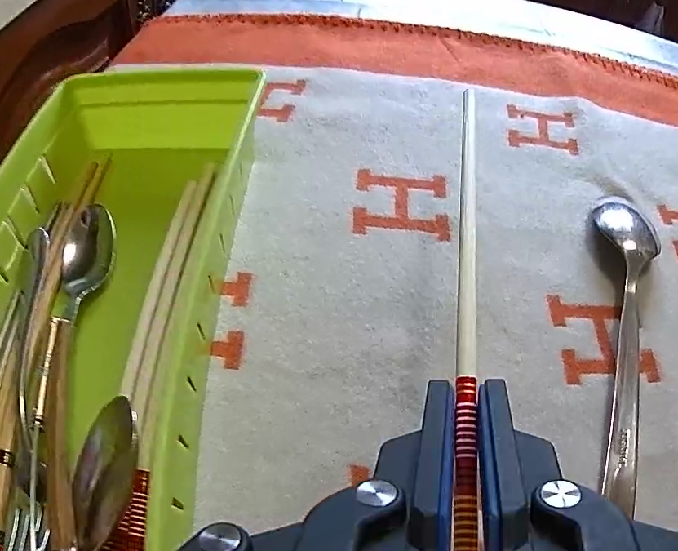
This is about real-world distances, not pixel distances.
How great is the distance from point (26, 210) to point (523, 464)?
0.23 m

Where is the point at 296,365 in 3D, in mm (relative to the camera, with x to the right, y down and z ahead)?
(-17, 34, 188)

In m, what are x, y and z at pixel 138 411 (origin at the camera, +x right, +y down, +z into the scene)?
(-0.075, 0.048, 0.168)

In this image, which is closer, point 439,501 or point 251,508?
point 439,501

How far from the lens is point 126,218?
0.23 meters

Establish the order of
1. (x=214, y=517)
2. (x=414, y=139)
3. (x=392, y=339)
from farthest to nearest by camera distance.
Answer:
1. (x=414, y=139)
2. (x=392, y=339)
3. (x=214, y=517)

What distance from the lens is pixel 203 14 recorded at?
361mm

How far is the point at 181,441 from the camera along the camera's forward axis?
151 mm

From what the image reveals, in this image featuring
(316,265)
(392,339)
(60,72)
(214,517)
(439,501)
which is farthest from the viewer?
(60,72)

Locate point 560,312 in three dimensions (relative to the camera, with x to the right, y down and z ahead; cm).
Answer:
(9.6, 1.6, 20.3)

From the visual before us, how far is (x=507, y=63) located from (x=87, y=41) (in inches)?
14.90

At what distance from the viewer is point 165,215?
9.09 inches

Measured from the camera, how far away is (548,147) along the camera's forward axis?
0.27 m

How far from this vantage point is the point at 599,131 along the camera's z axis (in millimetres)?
287

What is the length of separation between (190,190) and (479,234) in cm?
14.0

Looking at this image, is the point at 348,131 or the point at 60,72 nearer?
the point at 348,131

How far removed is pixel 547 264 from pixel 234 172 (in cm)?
14.5

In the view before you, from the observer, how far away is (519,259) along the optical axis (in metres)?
0.22

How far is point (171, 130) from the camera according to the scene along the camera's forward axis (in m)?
0.25

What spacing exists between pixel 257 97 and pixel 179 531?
0.17 metres

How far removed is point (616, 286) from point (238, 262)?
0.17 meters

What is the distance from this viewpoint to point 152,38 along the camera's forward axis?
13.41 inches

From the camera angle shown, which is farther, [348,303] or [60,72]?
[60,72]
